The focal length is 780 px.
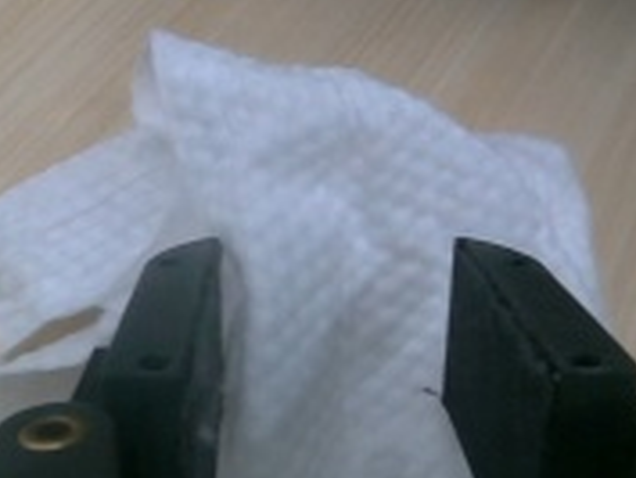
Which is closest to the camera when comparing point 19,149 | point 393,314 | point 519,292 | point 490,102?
point 519,292

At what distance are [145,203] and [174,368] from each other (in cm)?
5.9

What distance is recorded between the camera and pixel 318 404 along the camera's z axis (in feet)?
0.315

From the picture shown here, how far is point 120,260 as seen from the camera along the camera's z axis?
11.4 centimetres

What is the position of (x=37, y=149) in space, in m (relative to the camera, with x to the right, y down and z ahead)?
(-0.051, -0.016, 0.139)

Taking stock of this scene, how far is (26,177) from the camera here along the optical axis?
13.4 cm

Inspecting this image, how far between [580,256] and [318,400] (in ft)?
0.202

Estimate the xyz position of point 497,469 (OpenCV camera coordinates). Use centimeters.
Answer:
(1.8, 2.4, 8.1)

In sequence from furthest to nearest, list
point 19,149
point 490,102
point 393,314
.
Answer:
point 490,102, point 19,149, point 393,314

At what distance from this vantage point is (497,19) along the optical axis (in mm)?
181

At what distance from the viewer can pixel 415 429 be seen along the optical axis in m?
0.102

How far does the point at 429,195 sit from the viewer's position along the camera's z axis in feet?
0.380

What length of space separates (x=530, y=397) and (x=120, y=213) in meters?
0.072

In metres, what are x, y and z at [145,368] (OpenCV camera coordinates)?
(-0.015, 0.012, 0.069)

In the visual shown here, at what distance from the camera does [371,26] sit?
17.2cm

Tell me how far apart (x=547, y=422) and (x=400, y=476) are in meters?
0.033

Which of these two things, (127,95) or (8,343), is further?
(127,95)

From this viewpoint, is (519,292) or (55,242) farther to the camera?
(55,242)

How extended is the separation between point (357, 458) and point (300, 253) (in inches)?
1.05

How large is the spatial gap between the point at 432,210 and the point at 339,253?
0.021 metres

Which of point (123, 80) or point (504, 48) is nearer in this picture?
point (123, 80)

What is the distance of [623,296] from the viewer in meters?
0.149

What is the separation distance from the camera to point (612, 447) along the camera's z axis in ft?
0.232
